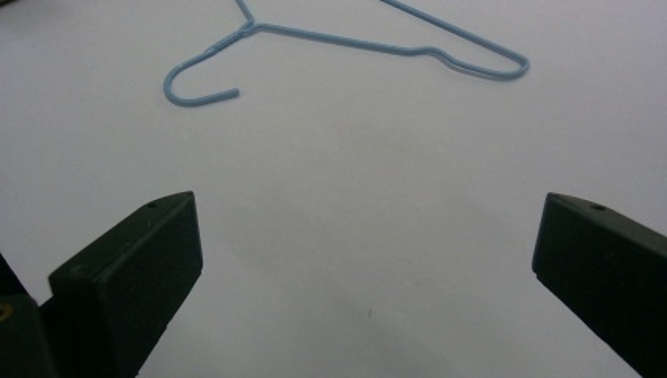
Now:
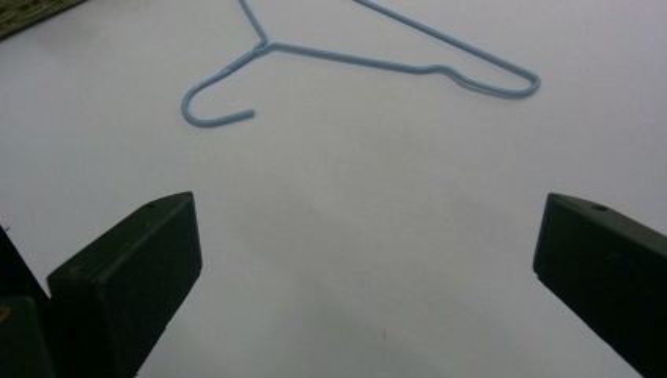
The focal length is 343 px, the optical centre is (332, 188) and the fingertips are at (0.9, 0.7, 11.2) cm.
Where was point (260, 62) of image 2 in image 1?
[246, 42]
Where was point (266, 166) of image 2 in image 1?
[251, 145]
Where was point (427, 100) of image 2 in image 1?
[415, 81]
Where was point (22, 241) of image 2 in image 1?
out of view
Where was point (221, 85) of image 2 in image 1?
[205, 65]
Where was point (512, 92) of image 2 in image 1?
[500, 73]
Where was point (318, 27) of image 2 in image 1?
[306, 9]
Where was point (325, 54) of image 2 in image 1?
[313, 35]
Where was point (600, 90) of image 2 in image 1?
[589, 73]
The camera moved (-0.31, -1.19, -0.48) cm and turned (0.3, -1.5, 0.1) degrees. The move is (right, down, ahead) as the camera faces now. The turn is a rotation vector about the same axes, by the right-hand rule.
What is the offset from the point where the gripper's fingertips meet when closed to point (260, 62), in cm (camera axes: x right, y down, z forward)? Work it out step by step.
Same point in image 1: (246, 42)
Lens distortion: small
Corrected for the turn = (246, 42) rotated by (-0.3, 1.5, -0.1) degrees = (255, 45)
Disparity in y = 45 − 62 = -17 px
Pixels from centre = 45 − 188 = -143 px
Depth = (focal length × move down − pixels from centre × move ahead) ÷ disparity = (343 × (-1.19) − (-143) × (-0.48)) ÷ (-17) = (-408.17 − 68.64) ÷ (-17) = -476.81 ÷ (-17) = 28.0 cm
Right of the camera = (x − centre x) × depth ÷ focal length = (260 − 332) × 28.0 ÷ 343 = -5.9 cm
Down from the camera = (y − centre y) × depth ÷ focal length = (62 − 188) × 28.0 ÷ 343 = -10.3 cm
From the fingertips = (right, down, depth) − fingertips = (-5.9, -10.3, 28.0) − (0.9, 0.7, 11.2) = (-6.8, -11.0, 16.8) cm
Between the fingers? no
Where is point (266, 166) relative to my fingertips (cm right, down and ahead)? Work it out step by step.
Same point in image 1: (251, 145)
Lens distortion: small
Corrected for the turn = (251, 145) rotated by (-0.3, 1.5, -0.1) degrees = (260, 147)
Disparity in y = 147 − 166 = -19 px
Pixels from centre = 147 − 188 = -41 px
Depth = (focal length × move down − pixels from centre × move ahead) ÷ disparity = (343 × (-1.19) − (-41) × (-0.48)) ÷ (-19) = (-408.17 − 19.68) ÷ (-19) = -427.85 ÷ (-19) = 22.5 cm
Right of the camera = (x − centre x) × depth ÷ focal length = (266 − 332) × 22.5 ÷ 343 = -4.3 cm
Down from the camera = (y − centre y) × depth ÷ focal length = (166 − 188) × 22.5 ÷ 343 = -1.4 cm
From the fingertips = (right, down, depth) − fingertips = (-4.3, -1.4, 22.5) − (0.9, 0.7, 11.2) = (-5.2, -2.1, 11.3) cm
Between the fingers? no
